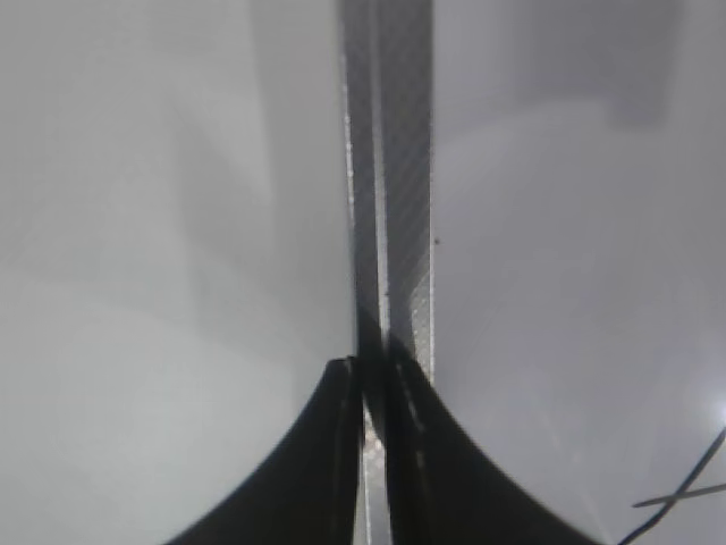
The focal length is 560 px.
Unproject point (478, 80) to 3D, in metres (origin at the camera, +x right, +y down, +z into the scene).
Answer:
(0.021, -0.032, 0.103)

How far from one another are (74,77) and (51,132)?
0.014m

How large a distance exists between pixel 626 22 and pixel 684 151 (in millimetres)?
27

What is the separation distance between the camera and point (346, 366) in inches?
4.38

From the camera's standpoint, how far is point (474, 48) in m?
0.101

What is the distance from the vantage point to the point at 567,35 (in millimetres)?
103

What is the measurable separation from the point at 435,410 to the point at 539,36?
0.227 ft

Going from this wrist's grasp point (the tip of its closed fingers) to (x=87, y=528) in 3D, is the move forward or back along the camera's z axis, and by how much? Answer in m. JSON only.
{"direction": "forward", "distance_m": 0.043}

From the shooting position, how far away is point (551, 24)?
10.2cm

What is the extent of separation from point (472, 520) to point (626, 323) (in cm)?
7.3

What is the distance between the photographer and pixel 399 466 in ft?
0.283

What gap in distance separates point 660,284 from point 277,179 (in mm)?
86

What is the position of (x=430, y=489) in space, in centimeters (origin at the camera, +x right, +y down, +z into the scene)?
(0.9, 3.0, 7.2)

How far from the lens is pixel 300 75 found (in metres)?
0.112

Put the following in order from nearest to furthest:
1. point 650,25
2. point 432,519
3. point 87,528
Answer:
1. point 432,519
2. point 650,25
3. point 87,528

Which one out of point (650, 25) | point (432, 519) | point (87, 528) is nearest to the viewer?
point (432, 519)

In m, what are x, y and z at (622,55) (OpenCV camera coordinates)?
(0.048, -0.037, 0.105)

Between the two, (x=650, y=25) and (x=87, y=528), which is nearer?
(x=650, y=25)

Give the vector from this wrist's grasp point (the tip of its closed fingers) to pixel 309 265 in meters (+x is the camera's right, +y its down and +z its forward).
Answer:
(-0.015, -0.029, 0.014)

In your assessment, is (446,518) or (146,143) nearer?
(446,518)

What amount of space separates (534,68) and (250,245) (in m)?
0.074

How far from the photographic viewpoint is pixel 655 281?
11.8cm

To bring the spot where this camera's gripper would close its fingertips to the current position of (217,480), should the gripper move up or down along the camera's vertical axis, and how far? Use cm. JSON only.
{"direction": "down", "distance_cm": 3.3}

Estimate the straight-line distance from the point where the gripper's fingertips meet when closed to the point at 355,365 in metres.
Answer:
0.013

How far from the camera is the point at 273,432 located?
0.508 ft

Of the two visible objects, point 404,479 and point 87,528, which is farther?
point 87,528

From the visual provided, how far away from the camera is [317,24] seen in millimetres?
109
